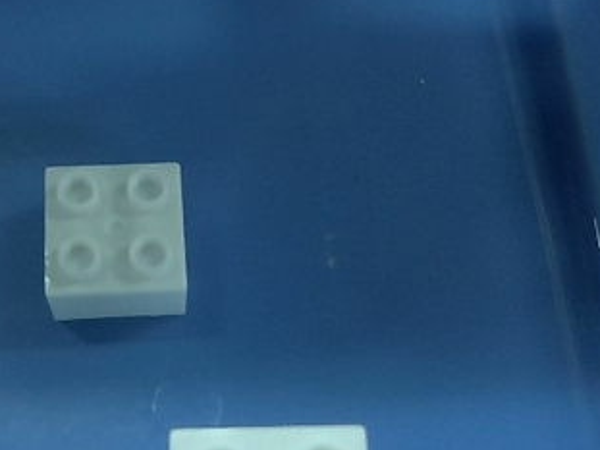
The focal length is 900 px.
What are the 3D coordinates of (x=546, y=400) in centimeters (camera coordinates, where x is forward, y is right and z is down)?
(22.2, 5.9, 4.2)

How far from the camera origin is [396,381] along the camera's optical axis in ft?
0.718

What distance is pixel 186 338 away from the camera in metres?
0.215

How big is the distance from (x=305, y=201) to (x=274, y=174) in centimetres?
1.1

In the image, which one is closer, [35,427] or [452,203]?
[35,427]

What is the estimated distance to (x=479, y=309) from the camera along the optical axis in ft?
0.751

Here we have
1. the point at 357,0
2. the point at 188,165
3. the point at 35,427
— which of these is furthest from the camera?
the point at 357,0

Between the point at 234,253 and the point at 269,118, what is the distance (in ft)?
0.130

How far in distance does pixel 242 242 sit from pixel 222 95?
42 millimetres

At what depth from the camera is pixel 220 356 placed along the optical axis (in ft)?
0.705

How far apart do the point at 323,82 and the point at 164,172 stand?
2.39 inches

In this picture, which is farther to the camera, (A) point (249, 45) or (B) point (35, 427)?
(A) point (249, 45)

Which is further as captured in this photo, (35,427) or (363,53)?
(363,53)

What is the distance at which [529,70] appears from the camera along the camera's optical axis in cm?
25.7

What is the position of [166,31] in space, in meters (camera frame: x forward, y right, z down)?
(0.247, -0.037, -0.053)

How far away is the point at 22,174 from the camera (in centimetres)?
22.6

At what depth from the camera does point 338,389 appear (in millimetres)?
216

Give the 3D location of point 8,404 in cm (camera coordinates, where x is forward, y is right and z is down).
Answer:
(20.3, -6.8, 4.2)

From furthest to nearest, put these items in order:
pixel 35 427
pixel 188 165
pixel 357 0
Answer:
pixel 357 0
pixel 188 165
pixel 35 427

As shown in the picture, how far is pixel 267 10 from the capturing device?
253 mm

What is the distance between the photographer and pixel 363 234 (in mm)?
232

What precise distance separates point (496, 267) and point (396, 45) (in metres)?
0.068

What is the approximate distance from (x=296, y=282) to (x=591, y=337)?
74mm
